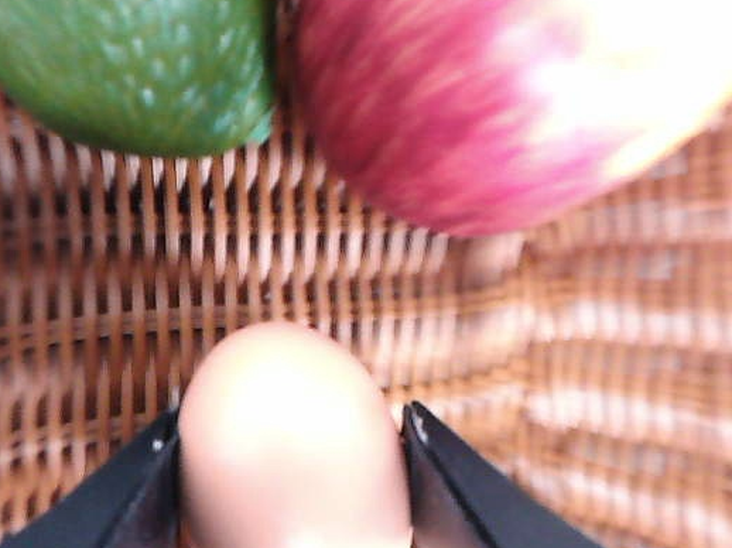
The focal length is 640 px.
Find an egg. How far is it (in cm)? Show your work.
Pixel: (296, 497)
Edges: (179, 470), (404, 464)
Apparent size = √((404 − 179)² + (470 − 464)²) = 225 px
Real size ≈ 3.9 cm
Distance from the camera = focal length × real size ÷ apparent size = 640 × 3.9 ÷ 225 = 11.1 cm
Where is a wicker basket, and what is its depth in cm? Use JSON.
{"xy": [34, 286], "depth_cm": 14.0}
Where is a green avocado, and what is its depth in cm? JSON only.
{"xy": [129, 38], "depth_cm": 9.5}
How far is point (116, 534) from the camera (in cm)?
8.4
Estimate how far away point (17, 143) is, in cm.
13.7
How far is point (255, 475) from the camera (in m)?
0.104
